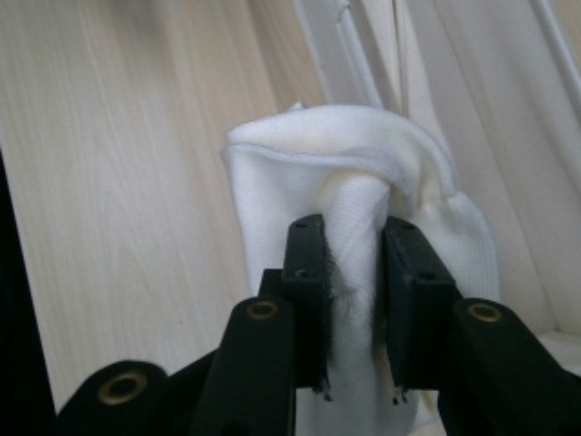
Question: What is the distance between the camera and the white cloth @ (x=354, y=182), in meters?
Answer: About 0.096 meters

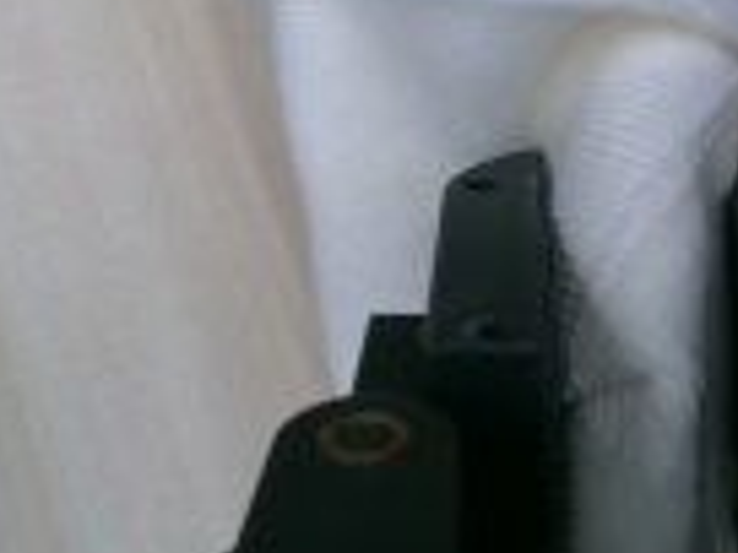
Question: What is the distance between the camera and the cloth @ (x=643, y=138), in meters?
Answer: About 0.091 meters

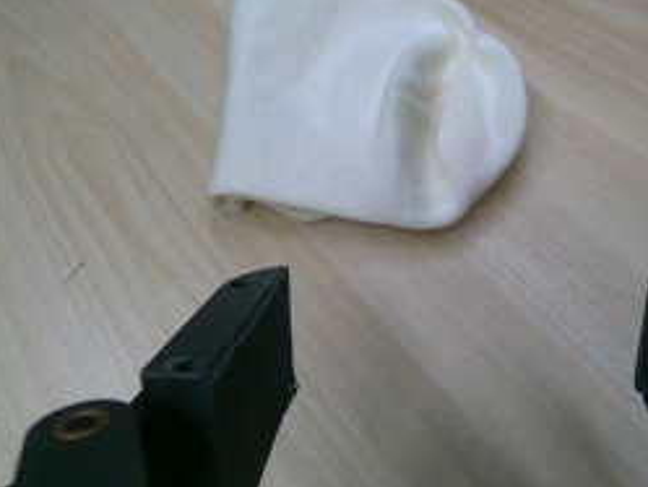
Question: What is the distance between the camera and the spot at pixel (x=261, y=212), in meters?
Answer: About 0.168 meters

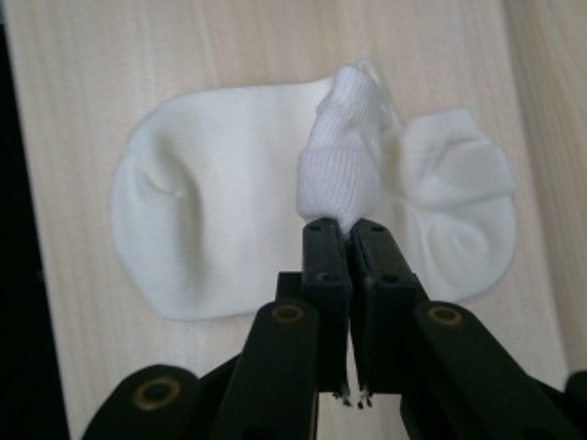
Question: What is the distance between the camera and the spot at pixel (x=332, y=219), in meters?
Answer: About 0.111 meters

